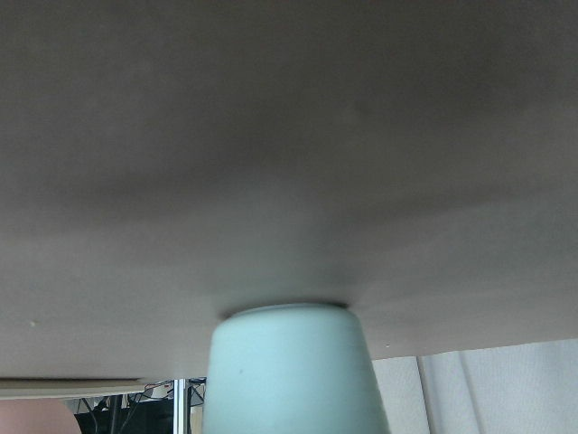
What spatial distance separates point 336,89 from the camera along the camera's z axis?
42 mm

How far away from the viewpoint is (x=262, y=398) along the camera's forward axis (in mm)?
125

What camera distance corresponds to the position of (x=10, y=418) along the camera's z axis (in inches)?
16.26

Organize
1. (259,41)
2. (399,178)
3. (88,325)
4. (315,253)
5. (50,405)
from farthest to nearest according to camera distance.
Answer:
(50,405)
(88,325)
(315,253)
(399,178)
(259,41)

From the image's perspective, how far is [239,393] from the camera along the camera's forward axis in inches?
5.03

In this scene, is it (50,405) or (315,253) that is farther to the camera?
(50,405)

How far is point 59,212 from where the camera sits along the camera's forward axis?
6.2 centimetres

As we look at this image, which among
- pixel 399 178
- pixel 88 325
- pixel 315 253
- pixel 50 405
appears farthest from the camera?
pixel 50 405

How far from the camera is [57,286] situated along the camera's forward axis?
99 millimetres

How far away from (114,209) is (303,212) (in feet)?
0.097

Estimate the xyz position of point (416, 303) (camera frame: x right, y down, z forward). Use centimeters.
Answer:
(5.2, 3.5, 17.3)

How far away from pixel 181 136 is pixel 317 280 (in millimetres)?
80

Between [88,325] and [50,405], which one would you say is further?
[50,405]

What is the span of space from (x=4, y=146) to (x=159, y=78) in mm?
21

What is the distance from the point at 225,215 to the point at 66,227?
25 millimetres

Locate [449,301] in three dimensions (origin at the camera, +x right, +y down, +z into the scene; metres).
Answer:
(0.068, 0.035, 0.178)

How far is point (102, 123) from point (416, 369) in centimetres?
113.3

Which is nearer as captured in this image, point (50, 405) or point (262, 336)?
point (262, 336)

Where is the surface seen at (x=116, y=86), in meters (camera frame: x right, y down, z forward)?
(-0.016, -0.012, 0.039)

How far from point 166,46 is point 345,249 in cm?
6.5

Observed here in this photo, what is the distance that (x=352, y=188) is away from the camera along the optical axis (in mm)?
64

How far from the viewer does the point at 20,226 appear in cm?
6.5

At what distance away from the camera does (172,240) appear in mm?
77
